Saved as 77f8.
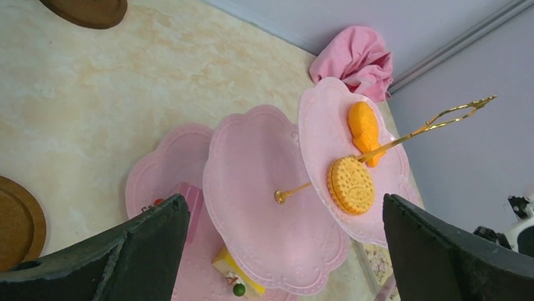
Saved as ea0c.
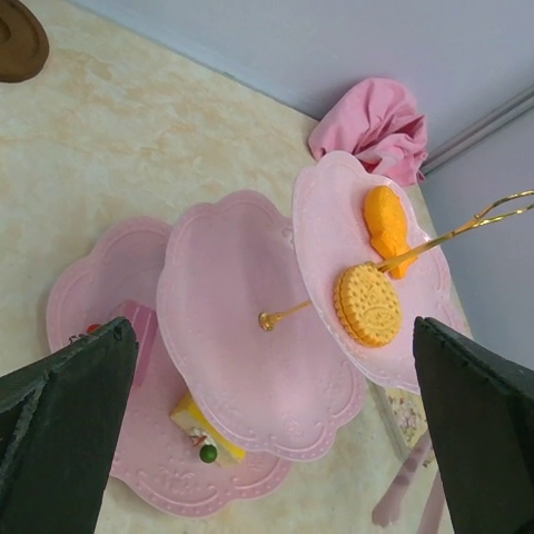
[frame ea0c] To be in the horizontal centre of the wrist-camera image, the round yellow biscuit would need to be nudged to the left.
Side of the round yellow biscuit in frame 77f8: right.
